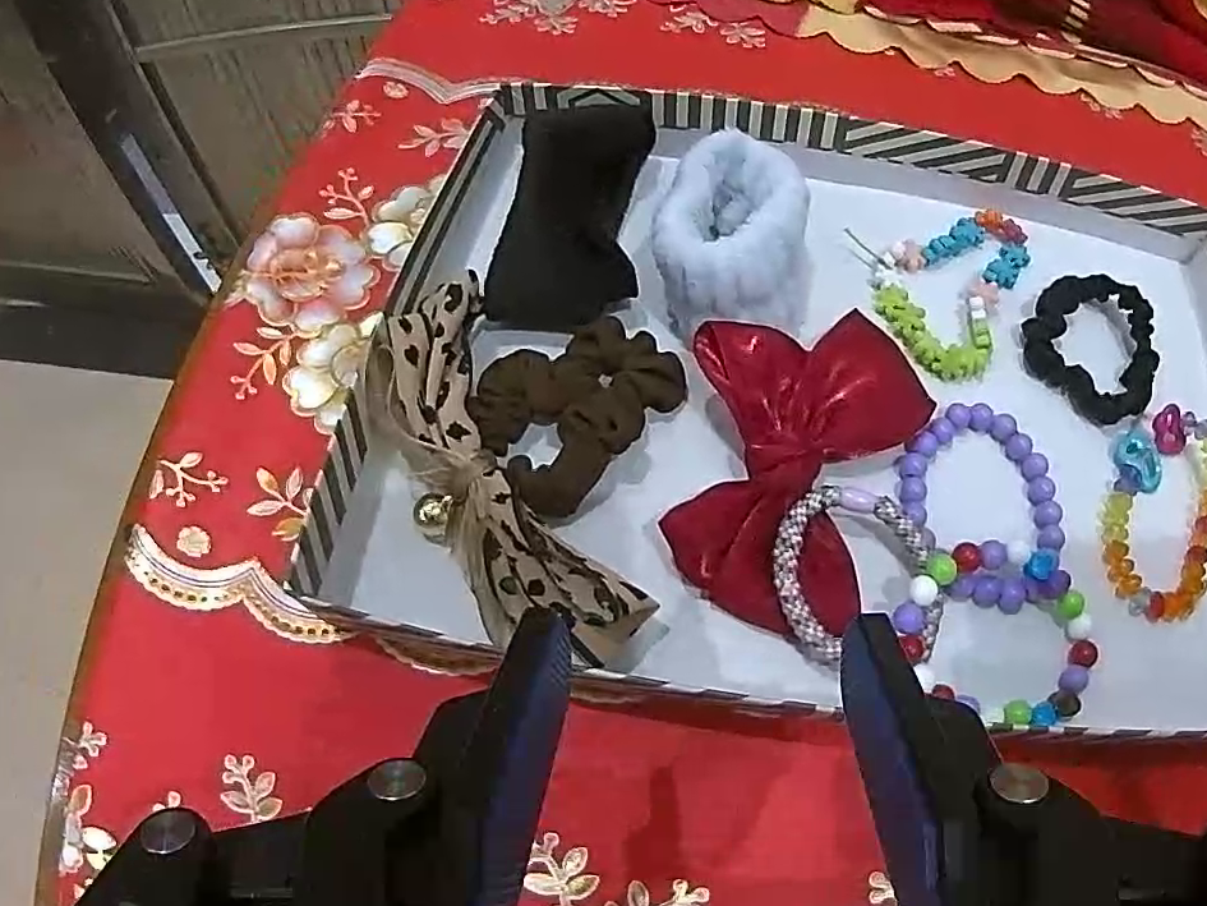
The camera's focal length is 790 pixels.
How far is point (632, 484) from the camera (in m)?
0.259
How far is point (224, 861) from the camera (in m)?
0.068
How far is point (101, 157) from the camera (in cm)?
84.9
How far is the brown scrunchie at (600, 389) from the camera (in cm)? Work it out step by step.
Actual size ~ 4.7 cm
Edges: (521, 350), (622, 452)
Size in the image = sqrt((622 - 521)**2 + (452 - 350)**2) = 144 px
Depth = focal length * actual size / size in the image = 790 * 4.7 / 144 = 25.8 cm
